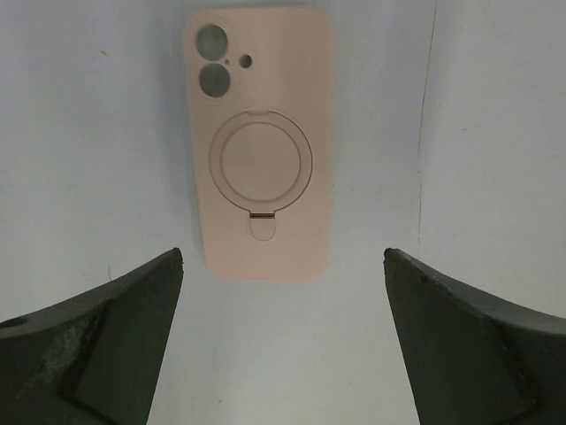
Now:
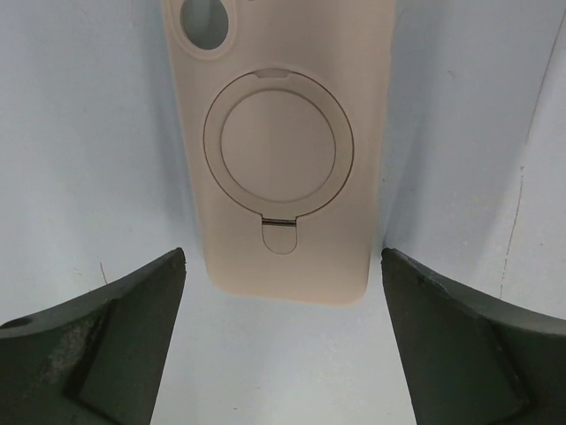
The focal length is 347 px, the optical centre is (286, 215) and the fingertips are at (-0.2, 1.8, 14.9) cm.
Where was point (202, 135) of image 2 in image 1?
[208, 154]
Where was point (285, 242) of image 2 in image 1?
[266, 231]
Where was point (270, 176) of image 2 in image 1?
[256, 181]
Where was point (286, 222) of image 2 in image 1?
[267, 215]
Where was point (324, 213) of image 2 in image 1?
[294, 207]
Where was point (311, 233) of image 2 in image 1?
[285, 222]
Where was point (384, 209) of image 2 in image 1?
[335, 204]
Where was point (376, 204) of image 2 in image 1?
[329, 198]
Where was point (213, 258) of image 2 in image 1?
[210, 247]
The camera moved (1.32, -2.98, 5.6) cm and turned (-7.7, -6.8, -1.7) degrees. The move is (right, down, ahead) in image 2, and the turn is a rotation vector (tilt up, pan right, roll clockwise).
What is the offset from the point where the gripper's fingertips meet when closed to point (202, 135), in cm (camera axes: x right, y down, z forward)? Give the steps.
Match in image 1: (208, 154)
Lens distortion: small
With the camera's turn undone = (208, 154) rotated by (7.7, 6.8, 1.7) degrees = (251, 104)
Disparity in x = 251 - 202 = 49 px
Pixels from centre = 251 - 286 = -35 px
Depth = (focal length * move right - pixels from centre * move ahead) / disparity = (347 * 1.32 - (-35) * 5.6) / 49 = (458.04 - (-196)) / 49 = 654.04 / 49 = 13.3 cm
Right of the camera = (x - centre x) * depth / focal length = (202 - 286) * 13.3 / 347 = -3.2 cm
Down from the camera = (y - centre y) * depth / focal length = (135 - 215) * 13.3 / 347 = -3.1 cm
From the fingertips = (right, down, depth) - fingertips = (-3.2, -3.1, 13.3) - (-0.2, 1.8, 14.9) = (-3.0, -4.9, -1.6) cm
Would the fingertips close on that exact spot? no
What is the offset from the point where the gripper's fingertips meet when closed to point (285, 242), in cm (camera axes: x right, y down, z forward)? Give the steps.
Match in image 1: (266, 231)
Lens distortion: small
With the camera's turn undone = (266, 231) rotated by (7.7, 6.8, 1.7) degrees = (308, 184)
Disparity in y = 184 - 242 = -58 px
Pixels from centre = 184 - 215 = -31 px
Depth = (focal length * move down - pixels from centre * move ahead) / disparity = (347 * (-2.98) - (-31) * 5.6) / (-58) = (-1034.06 - (-173.6)) / (-58) = -860.46 / (-58) = 14.8 cm
Right of the camera = (x - centre x) * depth / focal length = (285 - 286) * 14.8 / 347 = 0.0 cm
Down from the camera = (y - centre y) * depth / focal length = (242 - 215) * 14.8 / 347 = 1.2 cm
From the fingertips = (right, down, depth) - fingertips = (0.0, 1.2, 14.8) - (-0.2, 1.8, 14.9) = (0.2, -0.6, -0.1) cm
Would the fingertips close on that exact spot? yes
